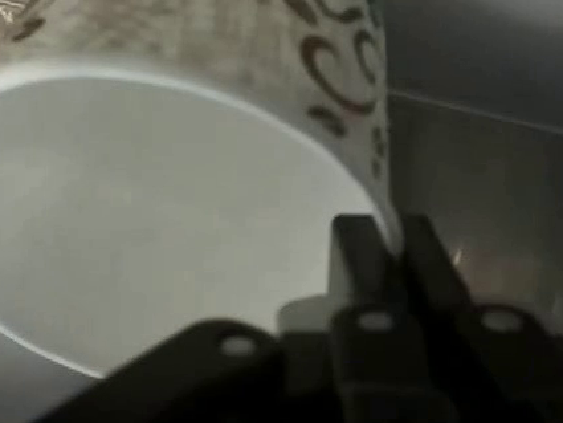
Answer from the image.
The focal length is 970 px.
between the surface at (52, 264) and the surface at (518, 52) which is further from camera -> The surface at (518, 52).
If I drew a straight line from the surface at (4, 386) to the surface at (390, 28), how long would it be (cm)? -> 23.6 cm.
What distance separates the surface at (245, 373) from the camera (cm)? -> 11.5 cm.
